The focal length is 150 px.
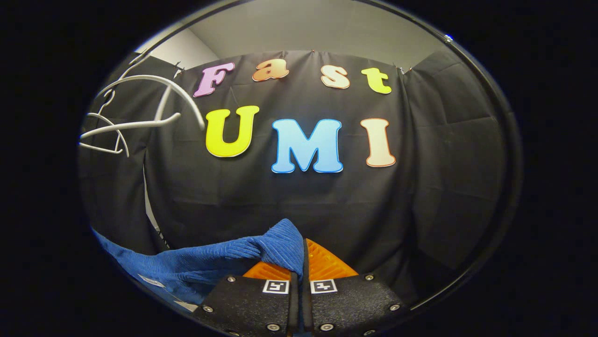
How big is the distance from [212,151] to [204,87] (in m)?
0.536

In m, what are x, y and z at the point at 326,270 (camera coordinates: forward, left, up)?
(0.084, -0.019, -0.079)

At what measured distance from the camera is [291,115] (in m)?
0.706

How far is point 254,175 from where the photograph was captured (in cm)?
68.5

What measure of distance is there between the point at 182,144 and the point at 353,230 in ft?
3.469

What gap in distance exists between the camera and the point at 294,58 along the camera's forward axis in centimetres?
71.1

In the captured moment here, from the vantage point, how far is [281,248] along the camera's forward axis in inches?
4.19

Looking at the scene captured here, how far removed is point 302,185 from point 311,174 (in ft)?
0.236

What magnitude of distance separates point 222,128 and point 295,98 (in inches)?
16.61

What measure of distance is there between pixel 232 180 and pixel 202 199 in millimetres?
203

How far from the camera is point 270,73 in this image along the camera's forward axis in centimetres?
71.6

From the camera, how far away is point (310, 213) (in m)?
0.694

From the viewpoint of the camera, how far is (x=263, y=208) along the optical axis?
67.5cm

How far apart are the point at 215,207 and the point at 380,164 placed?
0.868 metres

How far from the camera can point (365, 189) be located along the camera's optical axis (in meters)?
0.696

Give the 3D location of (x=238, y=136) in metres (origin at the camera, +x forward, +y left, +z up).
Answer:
(0.681, 0.308, 0.201)

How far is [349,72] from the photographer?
72.0 cm

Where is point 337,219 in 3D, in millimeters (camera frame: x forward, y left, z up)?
(696, -187, -266)
